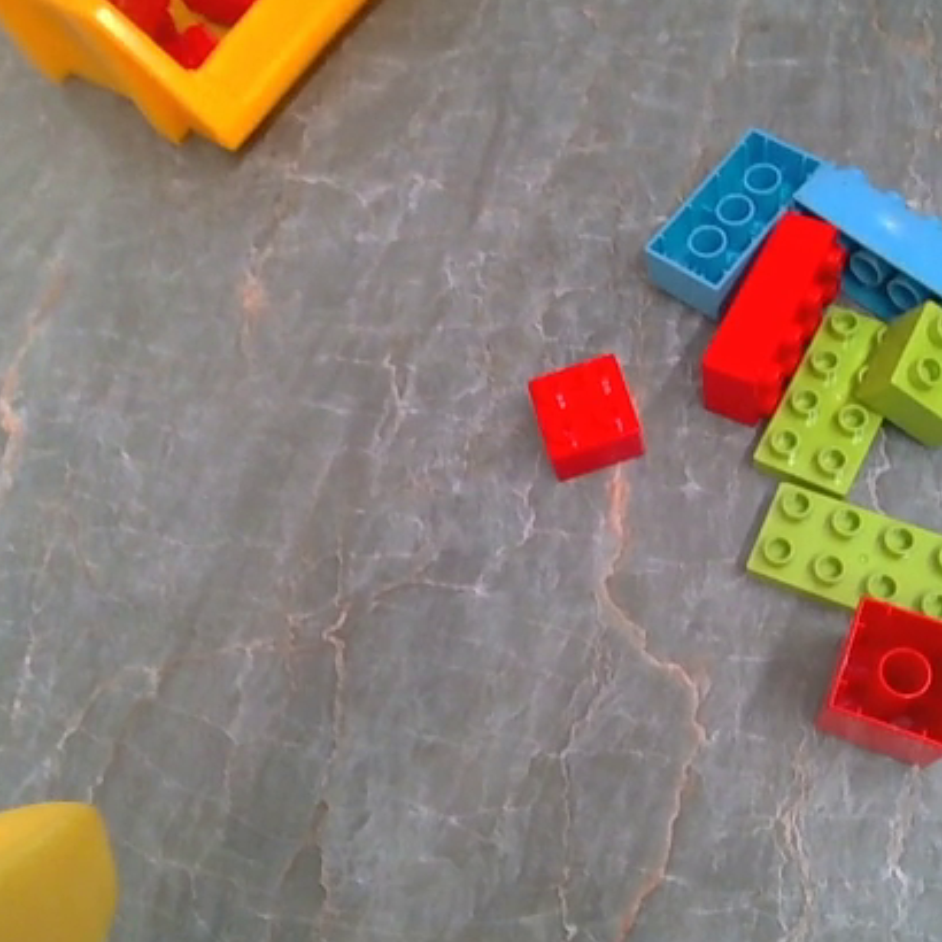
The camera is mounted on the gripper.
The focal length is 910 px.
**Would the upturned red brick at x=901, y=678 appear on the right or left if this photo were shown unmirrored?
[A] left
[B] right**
[B] right

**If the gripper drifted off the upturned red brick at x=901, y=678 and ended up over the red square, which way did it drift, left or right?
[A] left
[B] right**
[A] left

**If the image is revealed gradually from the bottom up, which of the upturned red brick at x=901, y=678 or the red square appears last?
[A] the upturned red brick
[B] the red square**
[B] the red square

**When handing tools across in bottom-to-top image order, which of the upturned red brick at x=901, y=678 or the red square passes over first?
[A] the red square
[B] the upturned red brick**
[B] the upturned red brick

